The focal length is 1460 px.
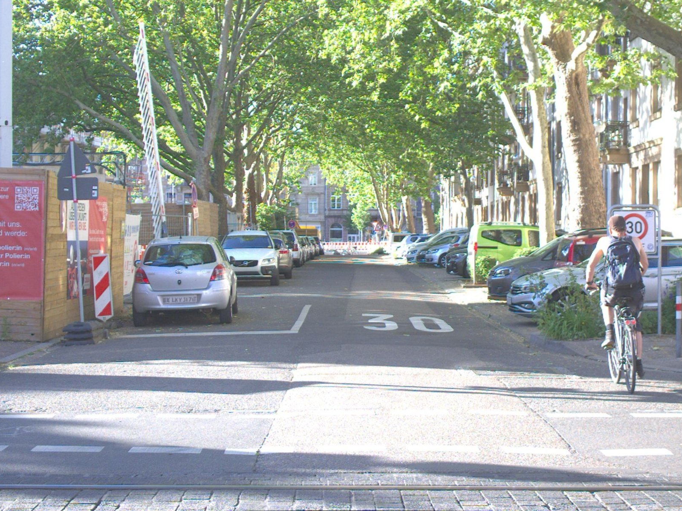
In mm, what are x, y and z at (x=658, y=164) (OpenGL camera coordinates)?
(10990, 3143, -50516)

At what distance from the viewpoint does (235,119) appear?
228 feet

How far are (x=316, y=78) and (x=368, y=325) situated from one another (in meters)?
45.7

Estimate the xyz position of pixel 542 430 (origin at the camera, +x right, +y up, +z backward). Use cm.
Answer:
(165, -142, -1192)

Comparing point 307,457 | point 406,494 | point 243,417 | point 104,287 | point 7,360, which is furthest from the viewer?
point 104,287

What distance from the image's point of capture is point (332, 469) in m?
10.0

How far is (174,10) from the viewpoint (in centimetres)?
6545

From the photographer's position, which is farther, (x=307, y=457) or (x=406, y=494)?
(x=307, y=457)

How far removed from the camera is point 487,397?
1425 centimetres

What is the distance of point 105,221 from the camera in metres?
25.2

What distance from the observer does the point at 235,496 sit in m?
9.02

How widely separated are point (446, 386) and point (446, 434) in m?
3.68

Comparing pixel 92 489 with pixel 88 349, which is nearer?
pixel 92 489

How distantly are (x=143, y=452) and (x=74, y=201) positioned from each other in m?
12.4

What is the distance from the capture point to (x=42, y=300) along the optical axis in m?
21.3

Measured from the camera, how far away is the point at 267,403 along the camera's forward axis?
13.8 metres

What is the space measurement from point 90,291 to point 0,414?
838 centimetres

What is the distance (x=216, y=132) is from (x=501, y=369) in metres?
53.0

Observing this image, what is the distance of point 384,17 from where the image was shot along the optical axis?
4730 cm

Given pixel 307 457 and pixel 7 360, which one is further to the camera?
pixel 7 360

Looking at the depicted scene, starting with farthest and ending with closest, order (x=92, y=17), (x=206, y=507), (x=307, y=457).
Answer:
(x=92, y=17) > (x=307, y=457) > (x=206, y=507)

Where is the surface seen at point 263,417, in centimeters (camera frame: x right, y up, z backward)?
(-69, -143, -1299)

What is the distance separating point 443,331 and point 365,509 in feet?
48.7
